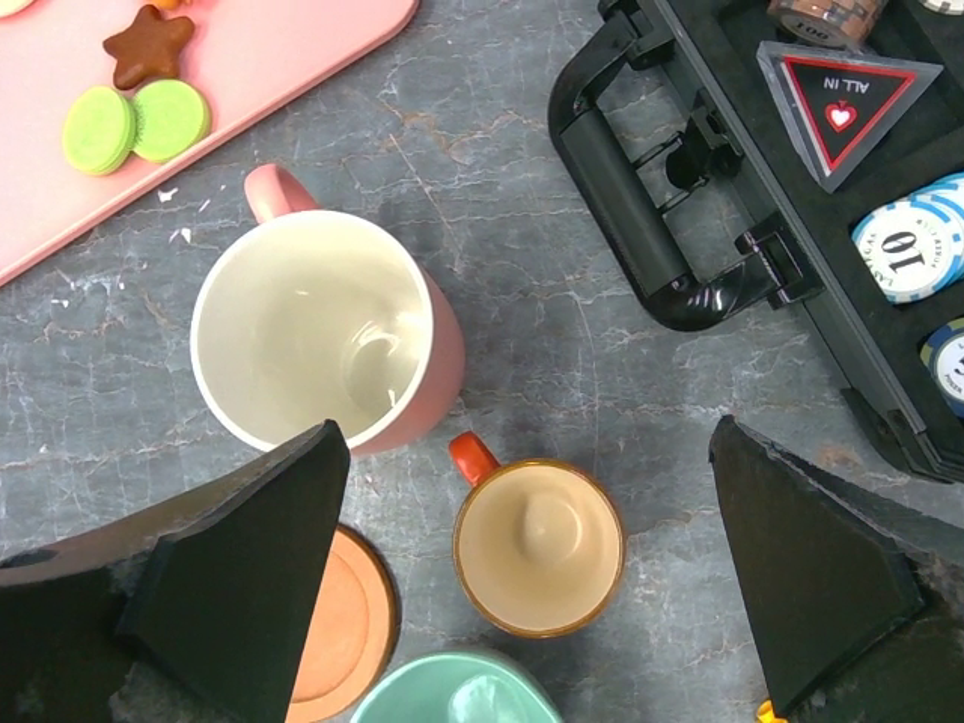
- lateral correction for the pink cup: left
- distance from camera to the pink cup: 28.6cm
